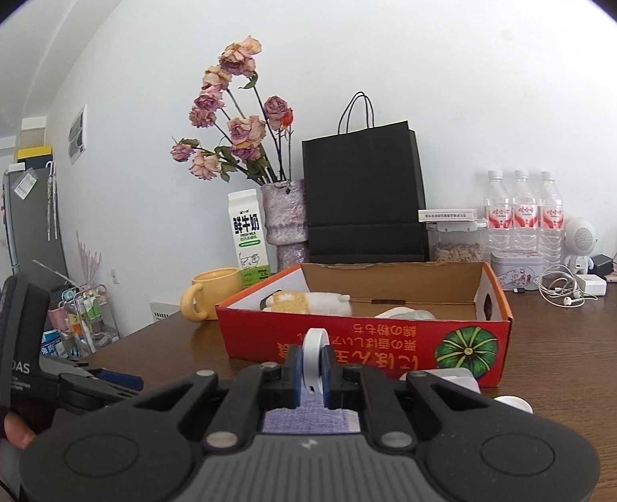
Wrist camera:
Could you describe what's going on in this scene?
A black robotic gripper faces a table with an open red box on it, and a white object is visible between its fingers. Behind the box are a black paper bag, a vase of pinkish flowers, a carton, a yellow mug and some clear bottles. Another black robot arm is partly visible at the left, against a plain white wall.
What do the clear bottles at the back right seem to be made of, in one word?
Plastic
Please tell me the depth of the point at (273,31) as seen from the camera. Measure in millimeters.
718
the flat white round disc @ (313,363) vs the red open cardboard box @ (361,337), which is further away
red open cardboard box
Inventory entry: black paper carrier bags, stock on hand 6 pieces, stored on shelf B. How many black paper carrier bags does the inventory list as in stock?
6 pieces
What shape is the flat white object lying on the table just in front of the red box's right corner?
Round, like a disc
